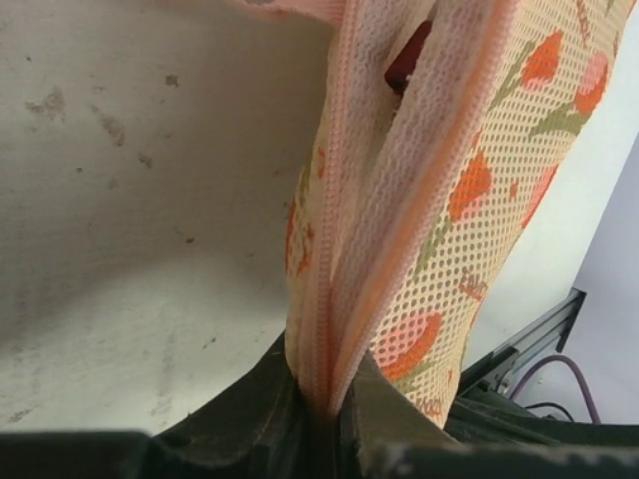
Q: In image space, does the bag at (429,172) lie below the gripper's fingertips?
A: no
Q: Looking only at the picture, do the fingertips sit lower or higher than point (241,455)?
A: higher
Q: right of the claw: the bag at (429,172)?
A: yes
